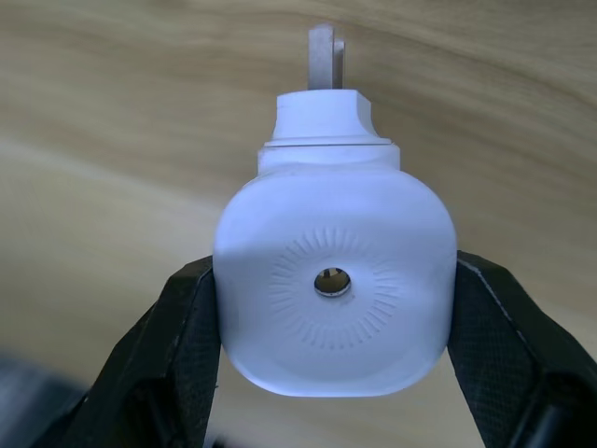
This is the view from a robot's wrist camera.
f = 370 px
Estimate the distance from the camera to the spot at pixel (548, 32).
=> about 11.1 cm
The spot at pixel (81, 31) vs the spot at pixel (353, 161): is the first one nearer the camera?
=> no
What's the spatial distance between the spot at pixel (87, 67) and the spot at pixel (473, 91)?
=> about 14.0 cm
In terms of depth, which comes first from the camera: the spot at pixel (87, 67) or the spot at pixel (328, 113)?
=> the spot at pixel (328, 113)
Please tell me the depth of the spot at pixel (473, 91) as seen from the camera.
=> about 11.9 cm
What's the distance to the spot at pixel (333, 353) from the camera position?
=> about 8.6 cm
